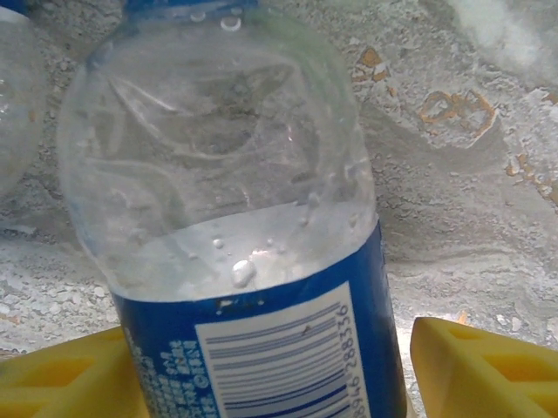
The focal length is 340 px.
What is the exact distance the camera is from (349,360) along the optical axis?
64 millimetres

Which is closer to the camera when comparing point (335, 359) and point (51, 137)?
point (335, 359)

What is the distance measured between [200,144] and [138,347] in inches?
2.12

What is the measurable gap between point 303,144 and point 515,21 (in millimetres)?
65

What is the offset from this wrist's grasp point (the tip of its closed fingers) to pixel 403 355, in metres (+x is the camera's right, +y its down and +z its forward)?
(0.040, 0.016, 0.025)

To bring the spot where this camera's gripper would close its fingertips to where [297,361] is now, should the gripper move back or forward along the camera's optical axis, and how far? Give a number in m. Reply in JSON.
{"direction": "back", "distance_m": 0.033}

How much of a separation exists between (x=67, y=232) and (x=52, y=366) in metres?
0.04

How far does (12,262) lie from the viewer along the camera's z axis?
0.10 m

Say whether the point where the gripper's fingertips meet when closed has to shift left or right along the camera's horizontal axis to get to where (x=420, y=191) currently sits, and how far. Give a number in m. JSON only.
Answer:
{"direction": "right", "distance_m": 0.040}

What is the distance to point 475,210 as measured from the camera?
105 millimetres

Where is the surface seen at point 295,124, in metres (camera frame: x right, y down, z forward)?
(0.003, -0.023, 0.094)

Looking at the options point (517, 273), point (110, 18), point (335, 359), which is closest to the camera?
point (335, 359)

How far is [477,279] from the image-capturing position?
111mm

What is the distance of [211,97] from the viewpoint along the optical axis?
0.09m

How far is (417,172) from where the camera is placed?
0.331ft

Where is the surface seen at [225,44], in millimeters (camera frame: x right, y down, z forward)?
(-15, -44, 90)

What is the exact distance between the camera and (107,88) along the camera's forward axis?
0.298 ft

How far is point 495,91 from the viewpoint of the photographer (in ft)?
0.31

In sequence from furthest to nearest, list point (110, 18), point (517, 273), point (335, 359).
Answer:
1. point (517, 273)
2. point (110, 18)
3. point (335, 359)

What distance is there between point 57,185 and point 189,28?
5.9 cm

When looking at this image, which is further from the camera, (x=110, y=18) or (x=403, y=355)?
(x=403, y=355)

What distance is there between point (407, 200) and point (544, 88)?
0.05m

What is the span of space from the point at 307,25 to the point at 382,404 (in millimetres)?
92

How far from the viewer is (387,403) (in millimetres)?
72

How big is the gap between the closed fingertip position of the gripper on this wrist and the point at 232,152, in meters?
0.05

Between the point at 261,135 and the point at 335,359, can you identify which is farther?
the point at 261,135

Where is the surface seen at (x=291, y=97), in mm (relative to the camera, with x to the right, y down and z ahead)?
(2, -30, 93)
